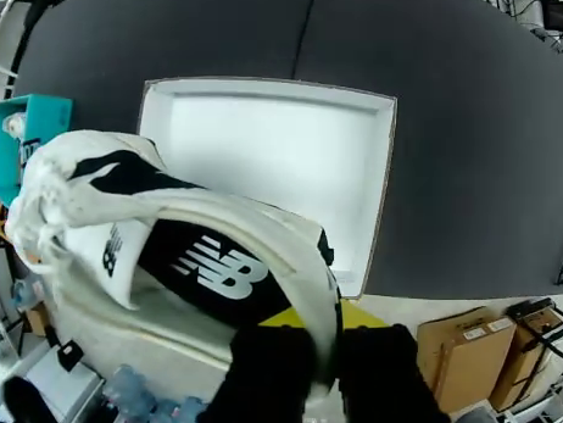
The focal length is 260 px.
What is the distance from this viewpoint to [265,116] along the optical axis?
41.6cm

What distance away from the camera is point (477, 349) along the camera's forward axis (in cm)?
90.1

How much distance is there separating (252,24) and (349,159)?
1.025ft

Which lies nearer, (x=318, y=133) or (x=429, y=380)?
(x=318, y=133)

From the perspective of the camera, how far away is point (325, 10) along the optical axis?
1.187 ft

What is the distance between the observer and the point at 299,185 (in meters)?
0.43

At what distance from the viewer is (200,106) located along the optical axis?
16.72 inches

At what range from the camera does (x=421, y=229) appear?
42.5 cm

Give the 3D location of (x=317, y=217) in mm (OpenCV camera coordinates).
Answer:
(62, 10, 440)

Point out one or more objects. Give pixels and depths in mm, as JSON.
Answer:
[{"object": "white shoebox", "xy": [378, 191], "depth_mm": 328}]

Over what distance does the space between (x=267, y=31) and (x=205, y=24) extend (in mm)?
133

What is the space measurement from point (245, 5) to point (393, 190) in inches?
17.95

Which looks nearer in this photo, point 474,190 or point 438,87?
point 438,87

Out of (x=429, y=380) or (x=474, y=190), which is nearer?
(x=474, y=190)

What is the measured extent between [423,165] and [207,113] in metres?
0.40

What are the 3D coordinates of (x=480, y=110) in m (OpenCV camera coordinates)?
(0.378, -0.202, 0.359)

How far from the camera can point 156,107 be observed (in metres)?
0.38

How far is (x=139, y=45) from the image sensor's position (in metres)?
0.41
